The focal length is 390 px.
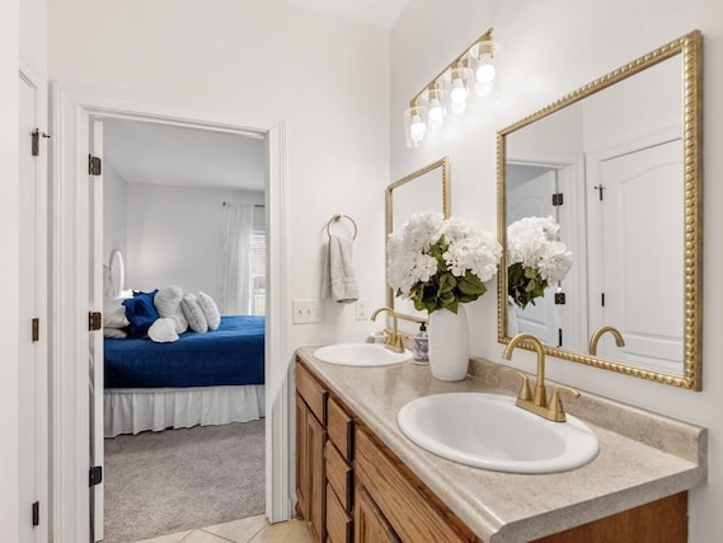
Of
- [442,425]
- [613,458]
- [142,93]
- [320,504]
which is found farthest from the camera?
[142,93]

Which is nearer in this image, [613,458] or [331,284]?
[613,458]

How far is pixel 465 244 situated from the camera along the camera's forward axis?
4.17ft

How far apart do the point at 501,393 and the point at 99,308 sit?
5.79ft

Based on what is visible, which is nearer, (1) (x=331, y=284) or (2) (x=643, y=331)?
(2) (x=643, y=331)

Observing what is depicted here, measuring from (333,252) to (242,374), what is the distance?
1.71m

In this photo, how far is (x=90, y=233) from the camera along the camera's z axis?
178cm

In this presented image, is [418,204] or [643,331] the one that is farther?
[418,204]

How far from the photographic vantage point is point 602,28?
1012mm

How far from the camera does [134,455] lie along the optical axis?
261 cm

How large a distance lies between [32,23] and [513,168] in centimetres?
191

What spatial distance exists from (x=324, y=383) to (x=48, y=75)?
172 centimetres

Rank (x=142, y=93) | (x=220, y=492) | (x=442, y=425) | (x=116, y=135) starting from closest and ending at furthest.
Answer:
(x=442, y=425), (x=142, y=93), (x=220, y=492), (x=116, y=135)

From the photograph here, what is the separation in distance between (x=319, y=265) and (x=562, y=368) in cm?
129

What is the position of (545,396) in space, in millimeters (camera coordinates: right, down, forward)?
(483, 326, 1019)

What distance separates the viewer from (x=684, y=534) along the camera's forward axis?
31.5 inches

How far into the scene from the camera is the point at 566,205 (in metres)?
1.12

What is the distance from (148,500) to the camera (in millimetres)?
2105

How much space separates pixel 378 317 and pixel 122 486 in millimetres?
1761

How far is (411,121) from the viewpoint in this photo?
183 centimetres

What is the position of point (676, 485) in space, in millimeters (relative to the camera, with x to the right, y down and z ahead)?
(608, 412, 749)

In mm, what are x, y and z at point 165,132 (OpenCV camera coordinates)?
(-1779, -1260, 3554)

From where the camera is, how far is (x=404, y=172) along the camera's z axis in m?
2.09
